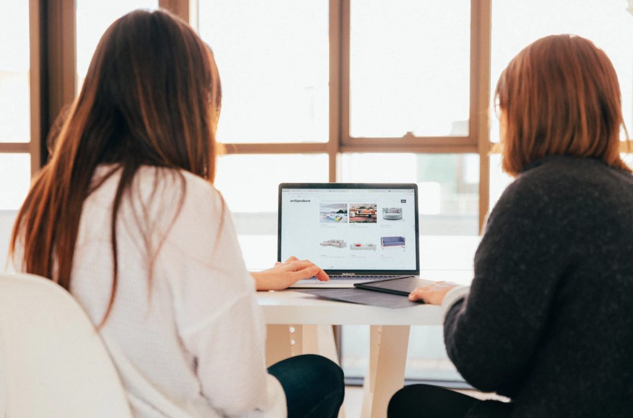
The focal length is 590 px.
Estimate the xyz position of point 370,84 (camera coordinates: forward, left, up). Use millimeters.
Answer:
(2775, -254, 581)

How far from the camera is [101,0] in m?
2.88

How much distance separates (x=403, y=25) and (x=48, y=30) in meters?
1.69

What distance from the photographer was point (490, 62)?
2.66 m

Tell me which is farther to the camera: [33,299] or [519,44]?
[519,44]

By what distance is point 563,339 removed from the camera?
0.84 m

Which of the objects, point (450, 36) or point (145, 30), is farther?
point (450, 36)

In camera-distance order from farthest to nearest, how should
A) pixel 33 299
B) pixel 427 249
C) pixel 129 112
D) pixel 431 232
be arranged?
pixel 431 232 > pixel 427 249 > pixel 129 112 > pixel 33 299

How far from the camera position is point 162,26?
930 millimetres

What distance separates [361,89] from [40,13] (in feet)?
5.03

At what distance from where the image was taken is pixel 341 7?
2.75 m

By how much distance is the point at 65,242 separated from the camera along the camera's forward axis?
0.82 metres

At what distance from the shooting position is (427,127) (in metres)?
2.74

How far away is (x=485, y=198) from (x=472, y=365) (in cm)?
188

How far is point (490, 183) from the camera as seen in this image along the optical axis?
8.77 ft

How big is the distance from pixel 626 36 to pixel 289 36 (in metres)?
1.50

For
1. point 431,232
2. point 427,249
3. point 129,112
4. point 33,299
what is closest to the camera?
point 33,299

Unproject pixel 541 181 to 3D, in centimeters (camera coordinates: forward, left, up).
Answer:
(86, -33, 4)

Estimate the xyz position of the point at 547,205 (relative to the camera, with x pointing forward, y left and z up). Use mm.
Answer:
(840, -326, 5)

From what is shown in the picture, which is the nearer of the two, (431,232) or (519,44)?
(519,44)

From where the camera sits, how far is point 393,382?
171 centimetres

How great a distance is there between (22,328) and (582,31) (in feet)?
8.52

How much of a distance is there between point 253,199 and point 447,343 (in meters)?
2.00
